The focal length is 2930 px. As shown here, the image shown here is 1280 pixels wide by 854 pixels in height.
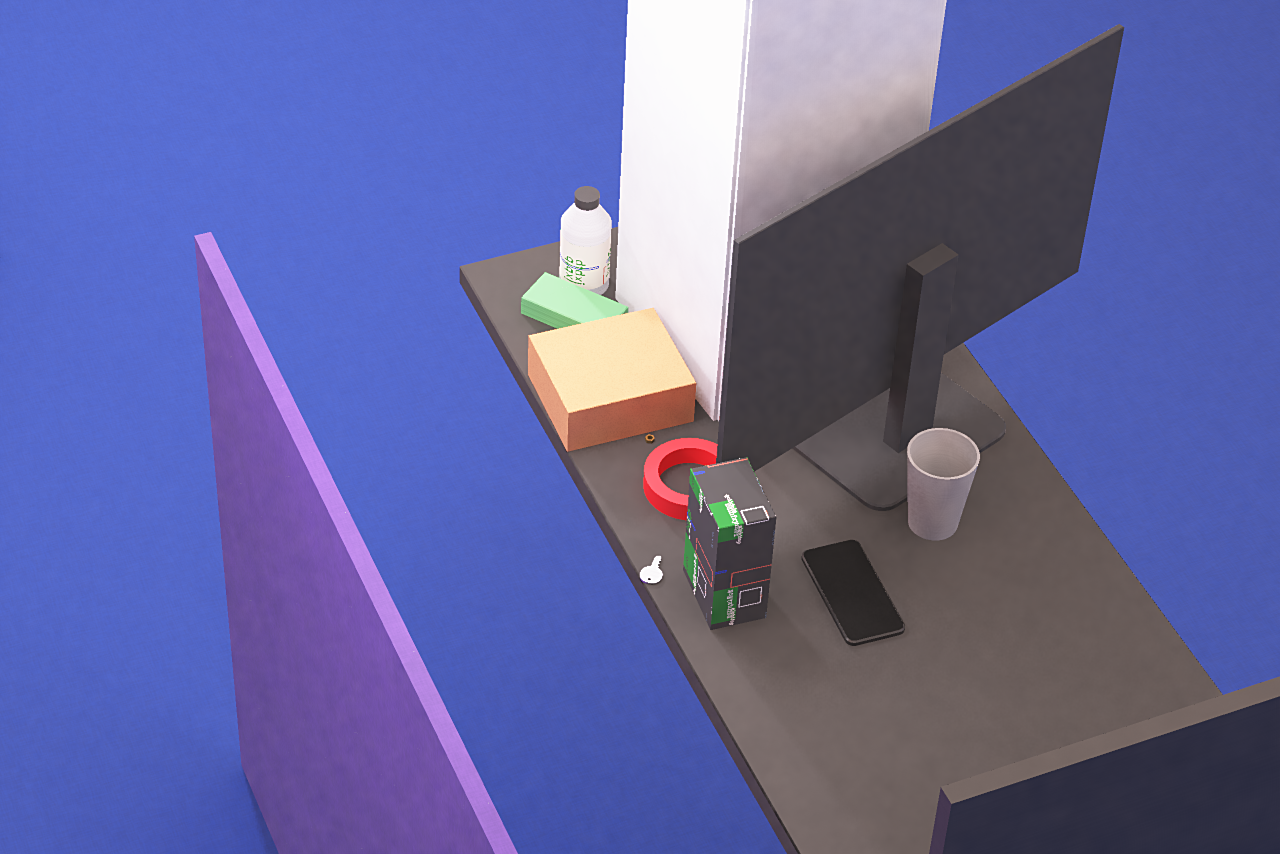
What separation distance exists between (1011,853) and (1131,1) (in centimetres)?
310.0

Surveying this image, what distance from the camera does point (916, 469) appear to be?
318.9 cm

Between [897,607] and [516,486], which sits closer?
[897,607]

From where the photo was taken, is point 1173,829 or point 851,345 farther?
point 851,345

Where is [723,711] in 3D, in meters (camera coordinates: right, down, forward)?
(0.088, 0.299, 3.073)

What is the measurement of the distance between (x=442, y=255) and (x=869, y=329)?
68.52 inches

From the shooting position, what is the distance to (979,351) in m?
4.712

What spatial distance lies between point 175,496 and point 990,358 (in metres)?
1.313

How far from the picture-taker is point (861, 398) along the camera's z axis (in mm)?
3271

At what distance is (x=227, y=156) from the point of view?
4.992 metres

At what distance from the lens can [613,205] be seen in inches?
194.41

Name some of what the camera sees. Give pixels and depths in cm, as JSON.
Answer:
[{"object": "box", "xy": [729, 543], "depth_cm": 306.4}, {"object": "cup", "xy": [939, 481], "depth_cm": 318.2}]

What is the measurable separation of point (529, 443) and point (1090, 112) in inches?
58.08

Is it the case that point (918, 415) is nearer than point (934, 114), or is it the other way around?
point (918, 415)

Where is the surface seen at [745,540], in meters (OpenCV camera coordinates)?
(0.111, 0.119, 3.069)

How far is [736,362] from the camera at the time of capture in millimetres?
3046

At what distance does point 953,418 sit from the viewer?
339.0 centimetres

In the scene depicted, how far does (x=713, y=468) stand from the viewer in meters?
3.105
